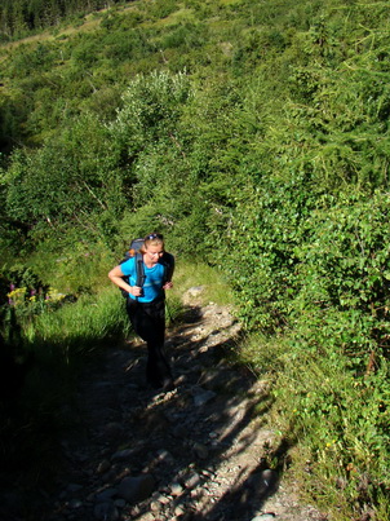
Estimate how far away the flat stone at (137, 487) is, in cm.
344.5
